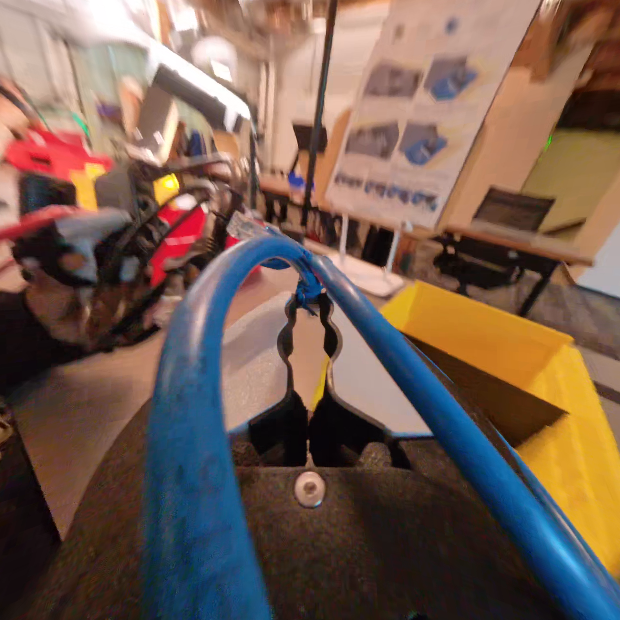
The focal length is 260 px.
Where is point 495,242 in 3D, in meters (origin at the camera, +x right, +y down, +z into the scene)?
(1.042, -0.378, 1.461)

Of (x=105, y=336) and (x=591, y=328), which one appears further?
(x=591, y=328)

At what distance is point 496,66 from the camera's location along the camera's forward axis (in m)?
0.462

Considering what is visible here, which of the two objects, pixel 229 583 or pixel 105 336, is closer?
pixel 229 583

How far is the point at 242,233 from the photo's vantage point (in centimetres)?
13.8

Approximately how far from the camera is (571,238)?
3.932 metres

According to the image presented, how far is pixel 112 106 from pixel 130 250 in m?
5.232

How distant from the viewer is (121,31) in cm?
420.6

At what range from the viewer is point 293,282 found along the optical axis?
59.2 cm

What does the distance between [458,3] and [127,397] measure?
2.802 feet

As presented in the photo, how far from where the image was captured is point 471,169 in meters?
0.492

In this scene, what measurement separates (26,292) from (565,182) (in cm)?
606.3

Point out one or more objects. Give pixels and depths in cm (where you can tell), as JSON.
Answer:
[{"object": "poster board", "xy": [418, 111], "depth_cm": 53.1}, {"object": "blue ethernet cord", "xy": [403, 363]}, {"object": "yellow bin", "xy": [486, 335], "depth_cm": 39.1}]

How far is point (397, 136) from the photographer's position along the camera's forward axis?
1.824ft

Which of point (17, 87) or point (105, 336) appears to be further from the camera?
point (17, 87)

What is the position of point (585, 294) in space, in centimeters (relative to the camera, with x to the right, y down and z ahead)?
(356.7, -19.9, 337.1)

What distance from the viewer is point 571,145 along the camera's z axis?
3.993 meters

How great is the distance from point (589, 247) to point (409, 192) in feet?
15.362
